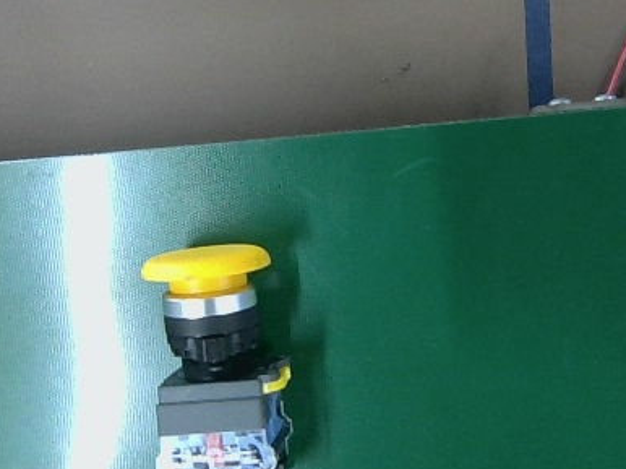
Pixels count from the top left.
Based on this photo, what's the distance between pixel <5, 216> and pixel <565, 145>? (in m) 0.191 meters
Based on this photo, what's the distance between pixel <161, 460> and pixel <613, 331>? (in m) 0.148 meters
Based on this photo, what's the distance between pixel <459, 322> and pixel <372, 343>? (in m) 0.030 meters
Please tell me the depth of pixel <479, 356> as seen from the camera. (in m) 0.246 meters
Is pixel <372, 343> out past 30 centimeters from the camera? no
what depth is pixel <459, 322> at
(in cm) 24.6 centimeters
